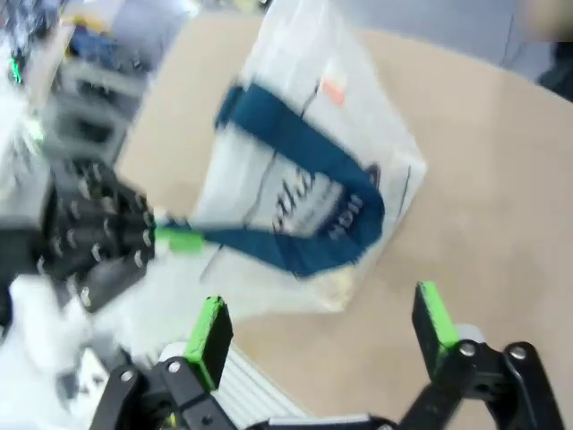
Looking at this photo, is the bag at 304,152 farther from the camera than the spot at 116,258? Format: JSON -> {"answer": true}
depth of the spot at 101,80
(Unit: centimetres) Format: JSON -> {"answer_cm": 171.4}
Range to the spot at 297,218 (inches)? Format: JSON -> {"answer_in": 11.7}
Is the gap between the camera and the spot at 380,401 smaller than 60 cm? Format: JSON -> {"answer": true}
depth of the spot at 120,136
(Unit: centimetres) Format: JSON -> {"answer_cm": 204.7}
